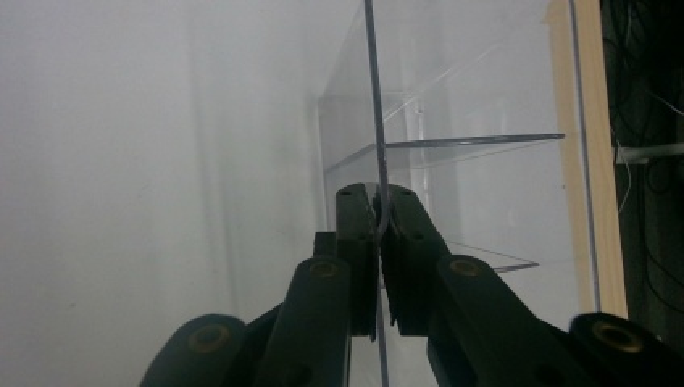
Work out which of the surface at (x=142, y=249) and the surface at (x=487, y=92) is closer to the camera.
The nearer one is the surface at (x=142, y=249).
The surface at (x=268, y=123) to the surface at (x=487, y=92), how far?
Straight line: 5.9 inches.
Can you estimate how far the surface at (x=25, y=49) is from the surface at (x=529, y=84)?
It comes to 11.2 inches.
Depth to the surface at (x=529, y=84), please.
9.9 inches.
